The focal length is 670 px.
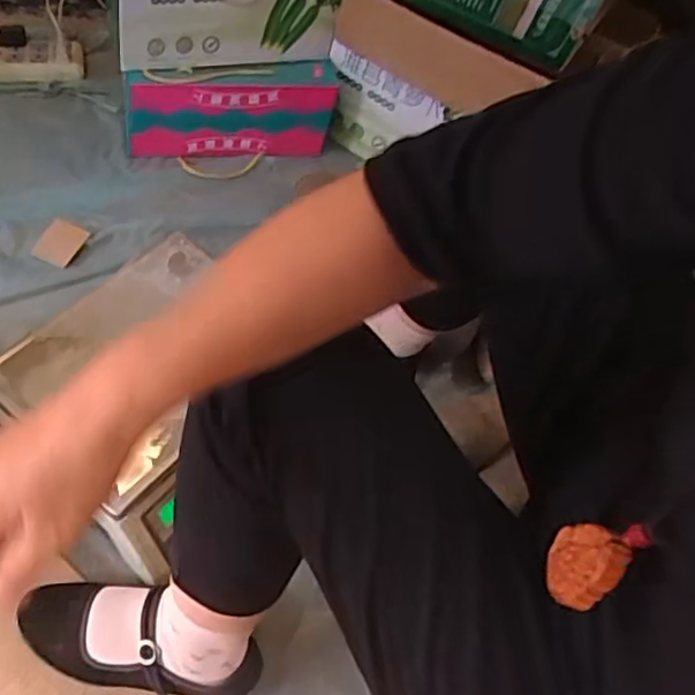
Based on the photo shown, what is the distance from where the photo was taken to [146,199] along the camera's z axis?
1.01 m

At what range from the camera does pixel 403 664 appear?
1.284 feet

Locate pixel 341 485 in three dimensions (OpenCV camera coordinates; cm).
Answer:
(-0.9, 7.8, 39.3)

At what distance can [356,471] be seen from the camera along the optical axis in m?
0.39

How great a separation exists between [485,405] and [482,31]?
53.0cm

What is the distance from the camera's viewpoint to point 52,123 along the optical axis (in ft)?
3.55

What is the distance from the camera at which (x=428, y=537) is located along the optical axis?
1.274 ft

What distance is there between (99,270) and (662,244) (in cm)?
78.9

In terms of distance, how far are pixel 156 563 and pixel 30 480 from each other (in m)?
0.42

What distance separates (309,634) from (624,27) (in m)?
1.15

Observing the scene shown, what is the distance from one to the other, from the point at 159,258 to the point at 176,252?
0.080 ft

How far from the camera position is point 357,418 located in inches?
15.05

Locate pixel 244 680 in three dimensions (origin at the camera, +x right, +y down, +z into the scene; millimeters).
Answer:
(-104, 313, 633)

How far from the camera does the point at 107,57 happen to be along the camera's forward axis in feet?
3.85

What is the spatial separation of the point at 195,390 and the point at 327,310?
0.255ft

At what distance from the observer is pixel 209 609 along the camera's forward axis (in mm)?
510

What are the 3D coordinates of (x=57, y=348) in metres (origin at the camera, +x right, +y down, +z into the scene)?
(-0.333, 0.001, 0.703)

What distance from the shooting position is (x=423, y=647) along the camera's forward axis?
1.279ft
